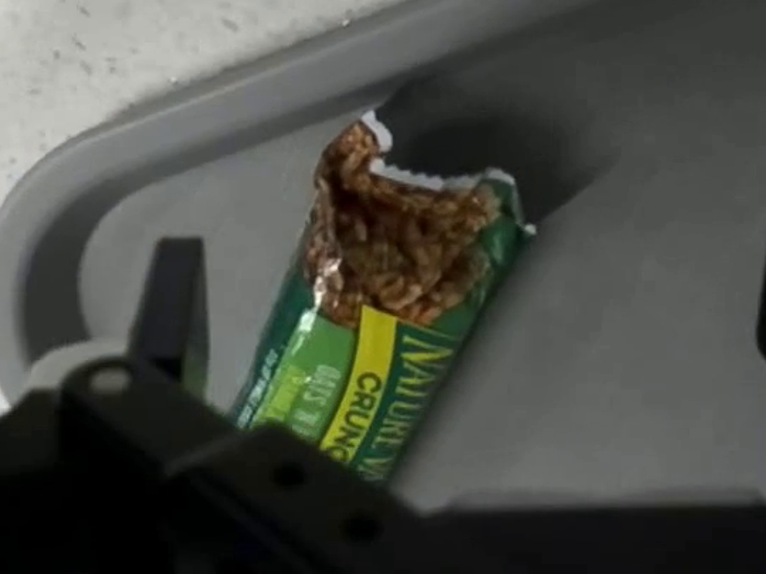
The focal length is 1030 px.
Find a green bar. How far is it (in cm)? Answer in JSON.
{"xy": [395, 281], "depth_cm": 21.4}
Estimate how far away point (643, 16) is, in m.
0.210
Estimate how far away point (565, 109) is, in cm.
22.1
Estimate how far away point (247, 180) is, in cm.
23.8
